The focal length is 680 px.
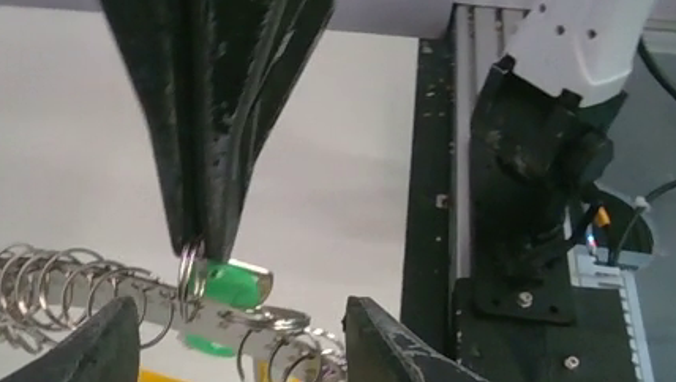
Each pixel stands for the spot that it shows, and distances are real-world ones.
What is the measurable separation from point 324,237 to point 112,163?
205 mm

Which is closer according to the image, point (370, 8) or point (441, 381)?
point (441, 381)

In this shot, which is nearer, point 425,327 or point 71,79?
point 425,327

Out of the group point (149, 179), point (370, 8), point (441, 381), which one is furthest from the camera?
point (370, 8)

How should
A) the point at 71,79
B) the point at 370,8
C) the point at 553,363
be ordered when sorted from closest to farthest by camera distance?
the point at 553,363
the point at 71,79
the point at 370,8

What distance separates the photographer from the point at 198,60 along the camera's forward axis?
0.454 ft

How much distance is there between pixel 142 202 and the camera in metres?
0.564

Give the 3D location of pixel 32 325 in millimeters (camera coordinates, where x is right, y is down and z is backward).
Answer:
(-83, 37, -175)

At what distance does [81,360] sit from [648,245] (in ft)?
1.747

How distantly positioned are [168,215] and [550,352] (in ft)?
1.260

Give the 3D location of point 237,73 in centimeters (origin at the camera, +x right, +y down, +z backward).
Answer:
(-2.1, -2.4, -13.8)

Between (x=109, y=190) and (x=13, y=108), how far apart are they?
162mm

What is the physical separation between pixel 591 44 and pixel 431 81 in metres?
0.297

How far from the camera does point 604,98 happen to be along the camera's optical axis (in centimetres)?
44.1

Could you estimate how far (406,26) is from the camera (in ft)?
2.665

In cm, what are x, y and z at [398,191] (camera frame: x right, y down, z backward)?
(4.9, 0.1, -58.8)

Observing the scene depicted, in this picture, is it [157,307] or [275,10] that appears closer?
[275,10]

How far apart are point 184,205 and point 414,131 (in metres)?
0.503

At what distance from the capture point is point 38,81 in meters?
0.671

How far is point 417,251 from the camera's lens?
0.549 metres

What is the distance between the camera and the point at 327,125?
644 millimetres

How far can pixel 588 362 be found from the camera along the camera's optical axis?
47.8cm

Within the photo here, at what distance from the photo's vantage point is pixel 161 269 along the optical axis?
0.518m
